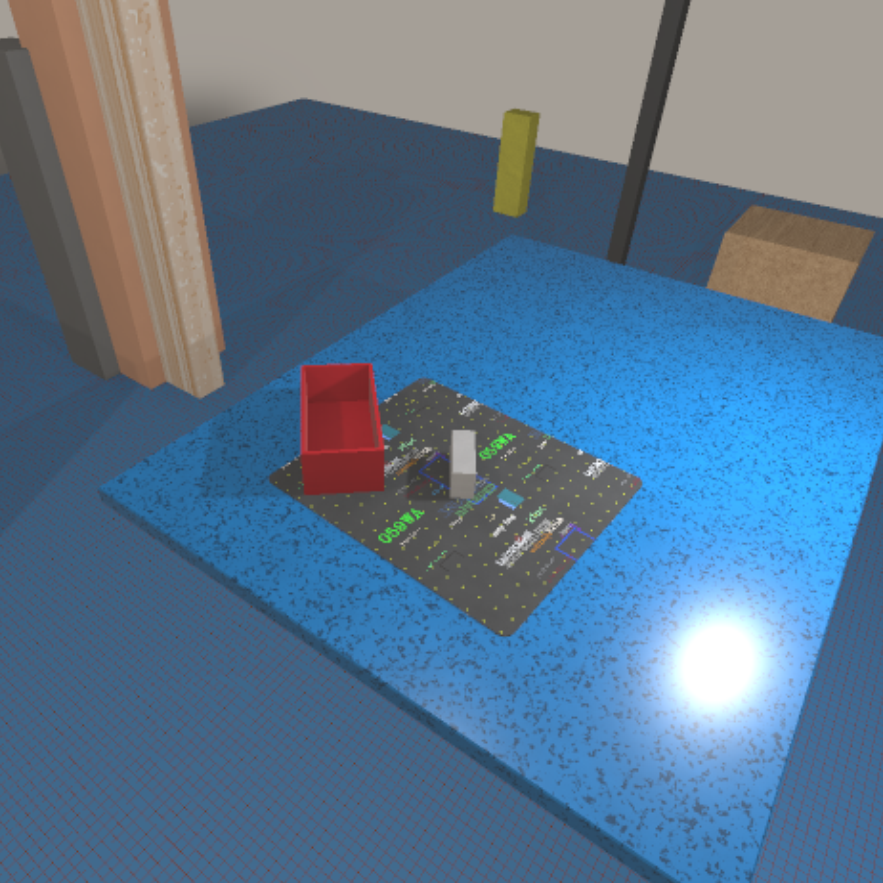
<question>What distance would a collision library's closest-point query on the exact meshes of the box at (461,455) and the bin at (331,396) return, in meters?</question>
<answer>0.086</answer>
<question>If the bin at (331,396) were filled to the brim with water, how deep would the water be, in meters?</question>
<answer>0.064</answer>
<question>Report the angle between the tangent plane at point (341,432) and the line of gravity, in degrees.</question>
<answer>90</answer>
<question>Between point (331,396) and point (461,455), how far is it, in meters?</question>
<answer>0.253</answer>
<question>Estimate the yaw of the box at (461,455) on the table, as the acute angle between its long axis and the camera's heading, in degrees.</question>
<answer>2</answer>
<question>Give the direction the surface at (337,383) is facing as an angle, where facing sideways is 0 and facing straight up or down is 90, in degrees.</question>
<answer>0</answer>
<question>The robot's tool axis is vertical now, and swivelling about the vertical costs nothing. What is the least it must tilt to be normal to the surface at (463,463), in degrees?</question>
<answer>2</answer>
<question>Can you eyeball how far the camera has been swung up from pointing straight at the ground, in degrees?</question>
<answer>52</answer>
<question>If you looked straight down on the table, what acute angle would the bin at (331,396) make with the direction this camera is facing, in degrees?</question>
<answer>12</answer>
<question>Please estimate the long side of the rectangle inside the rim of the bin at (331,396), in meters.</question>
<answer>0.195</answer>
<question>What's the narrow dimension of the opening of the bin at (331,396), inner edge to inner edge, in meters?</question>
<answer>0.093</answer>
